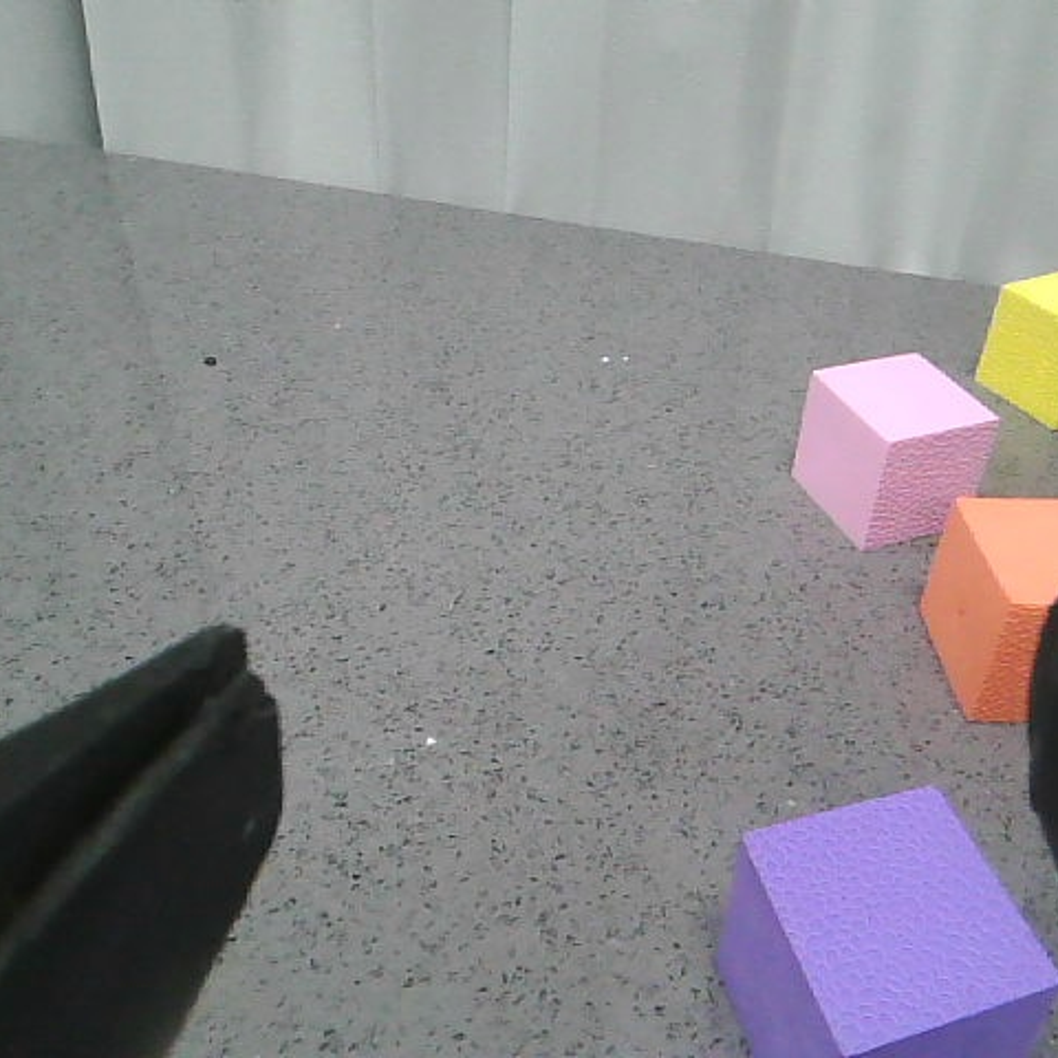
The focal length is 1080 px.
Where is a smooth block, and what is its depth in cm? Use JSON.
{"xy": [876, 937], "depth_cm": 26.4}
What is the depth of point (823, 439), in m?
0.49
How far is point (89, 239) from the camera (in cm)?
65.7
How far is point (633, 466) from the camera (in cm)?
52.0
